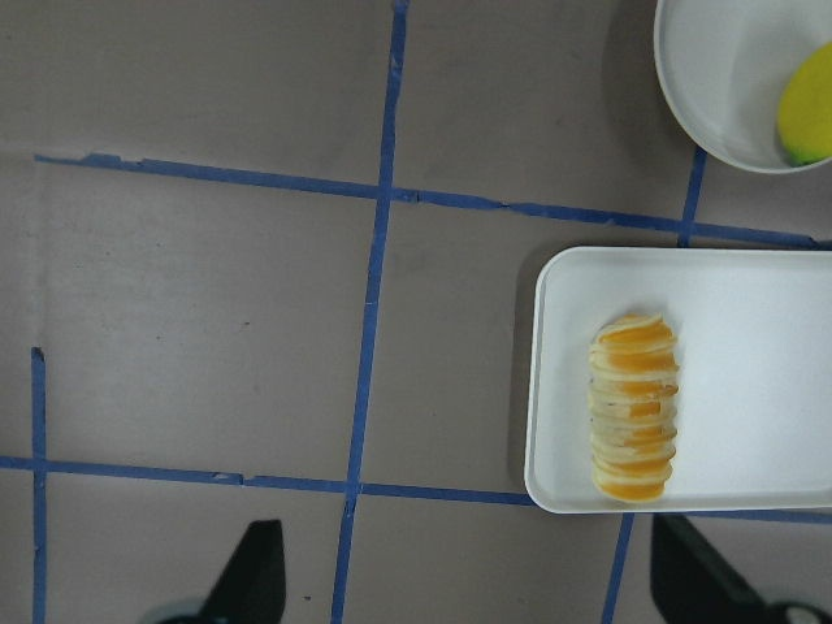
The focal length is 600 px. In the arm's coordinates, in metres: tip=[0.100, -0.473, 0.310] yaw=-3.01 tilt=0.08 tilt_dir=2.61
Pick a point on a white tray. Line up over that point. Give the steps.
White tray: pixel (749, 312)
Spot straight below the gripper: (409, 329)
Gap right in the image ≈ 0.278 m
Gap up in the image ≈ 0.006 m
Image right, in the arm's axes = (cos(yaw), sin(yaw)) = (cos(-3.01), sin(-3.01)) = (-0.991, -0.131)
Image up, in the arm's axes = (-sin(yaw), cos(yaw)) = (0.131, -0.991)
Move = gap right × image right + gap up × image up = 0.278 × (-0.991, -0.131) + 0.006 × (0.131, -0.991) = (-0.275, -0.042) m
New position = tip + move = (0.100, -0.473) + (-0.275, -0.042) = (-0.175, -0.515) m
Distance to move = √((-0.275)² + (-0.042)²) = 0.278 m
Lined up already (within 0.02 m)? 0.278 ≥ 0.02, so no
